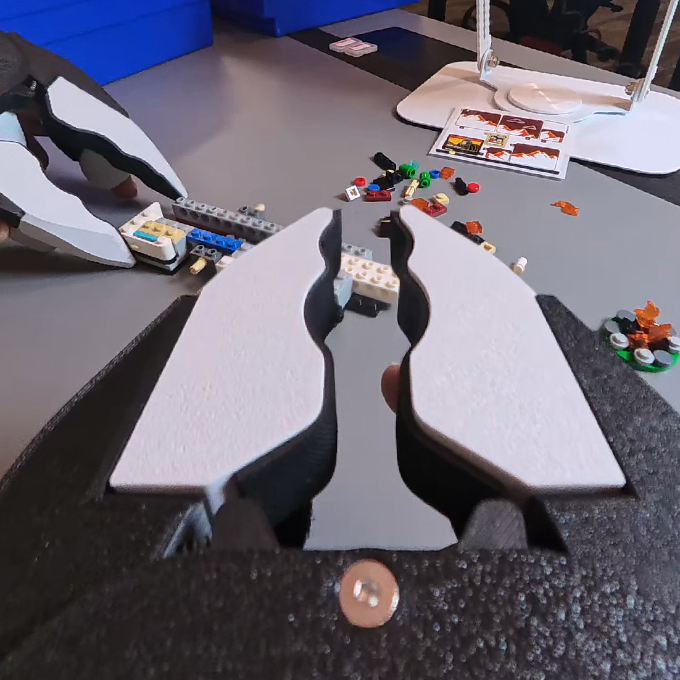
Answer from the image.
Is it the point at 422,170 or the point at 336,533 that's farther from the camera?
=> Looks like the point at 422,170.
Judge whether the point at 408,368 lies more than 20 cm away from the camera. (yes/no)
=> No
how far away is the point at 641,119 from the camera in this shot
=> It's about 37.3 cm away.
